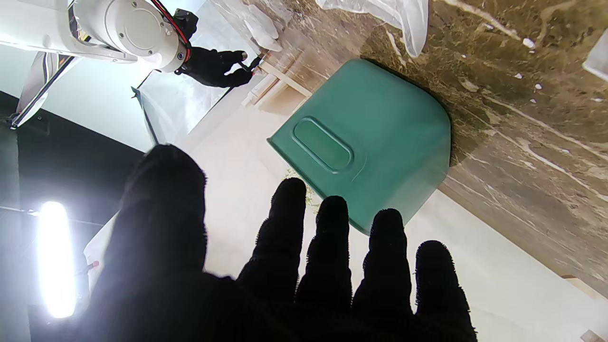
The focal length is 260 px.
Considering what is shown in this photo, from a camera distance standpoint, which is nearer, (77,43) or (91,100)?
(77,43)

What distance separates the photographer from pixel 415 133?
0.824 ft

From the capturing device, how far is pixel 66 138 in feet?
7.852

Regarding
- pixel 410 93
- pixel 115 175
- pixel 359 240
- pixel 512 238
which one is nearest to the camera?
pixel 410 93

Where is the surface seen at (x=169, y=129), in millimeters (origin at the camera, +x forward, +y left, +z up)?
(2101, 1124, 373)

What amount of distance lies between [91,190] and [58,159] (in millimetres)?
383

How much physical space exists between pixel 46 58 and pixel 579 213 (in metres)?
2.165

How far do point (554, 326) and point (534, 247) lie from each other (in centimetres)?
13.1

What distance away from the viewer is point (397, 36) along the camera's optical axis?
219mm

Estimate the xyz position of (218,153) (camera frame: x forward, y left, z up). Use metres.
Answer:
(1.052, 0.362, 0.088)

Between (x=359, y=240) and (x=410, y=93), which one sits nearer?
(x=410, y=93)

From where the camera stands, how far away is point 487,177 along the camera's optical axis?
1.050 ft

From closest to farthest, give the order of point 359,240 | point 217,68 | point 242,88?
point 217,68 → point 359,240 → point 242,88

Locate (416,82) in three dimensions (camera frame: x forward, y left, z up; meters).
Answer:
(0.262, -0.110, 0.093)

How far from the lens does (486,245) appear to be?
0.489 m

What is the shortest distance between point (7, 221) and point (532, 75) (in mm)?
3063

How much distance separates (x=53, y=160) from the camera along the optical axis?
233.3 cm

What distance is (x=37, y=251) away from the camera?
6.331ft

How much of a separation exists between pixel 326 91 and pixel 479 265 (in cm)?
44.3

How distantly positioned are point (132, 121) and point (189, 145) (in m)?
1.698

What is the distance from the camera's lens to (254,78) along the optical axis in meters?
1.145

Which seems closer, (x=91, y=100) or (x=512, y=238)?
(x=512, y=238)

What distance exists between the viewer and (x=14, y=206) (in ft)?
6.804
